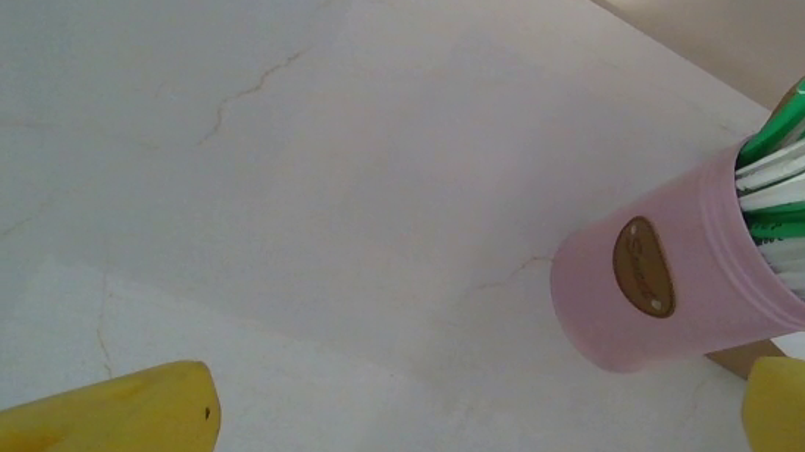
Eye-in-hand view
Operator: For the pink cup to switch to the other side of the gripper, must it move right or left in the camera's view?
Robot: left
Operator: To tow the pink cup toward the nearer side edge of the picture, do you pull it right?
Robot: yes
